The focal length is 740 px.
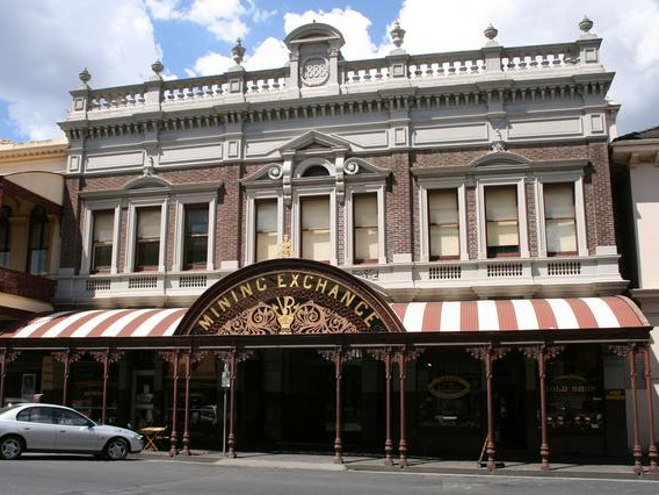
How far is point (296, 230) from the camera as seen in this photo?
2222 centimetres

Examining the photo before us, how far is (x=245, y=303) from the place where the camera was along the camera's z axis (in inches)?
778

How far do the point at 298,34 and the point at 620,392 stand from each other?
14.0 m

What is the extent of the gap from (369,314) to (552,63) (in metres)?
9.57

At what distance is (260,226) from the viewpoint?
74.8 feet

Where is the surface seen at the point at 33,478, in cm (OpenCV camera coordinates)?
(-523, 406, 1304)

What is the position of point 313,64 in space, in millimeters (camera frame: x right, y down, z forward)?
(-491, -5722, 23277)

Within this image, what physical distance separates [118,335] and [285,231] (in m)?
5.70

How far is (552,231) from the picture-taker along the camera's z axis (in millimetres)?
21002

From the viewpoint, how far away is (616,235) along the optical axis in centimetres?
2222

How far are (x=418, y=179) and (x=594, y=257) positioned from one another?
17.5 ft

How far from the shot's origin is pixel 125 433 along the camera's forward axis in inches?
703

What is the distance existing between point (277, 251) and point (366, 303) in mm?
4401

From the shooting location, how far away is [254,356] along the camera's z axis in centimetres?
2222

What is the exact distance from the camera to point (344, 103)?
2246 centimetres

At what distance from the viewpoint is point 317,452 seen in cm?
2018

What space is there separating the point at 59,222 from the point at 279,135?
315 inches

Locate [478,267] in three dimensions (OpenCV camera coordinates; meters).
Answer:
(4.16, 0.57, 20.80)

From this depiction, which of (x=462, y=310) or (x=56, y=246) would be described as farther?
(x=56, y=246)

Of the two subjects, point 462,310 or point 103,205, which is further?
point 103,205

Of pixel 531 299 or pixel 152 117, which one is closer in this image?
pixel 531 299
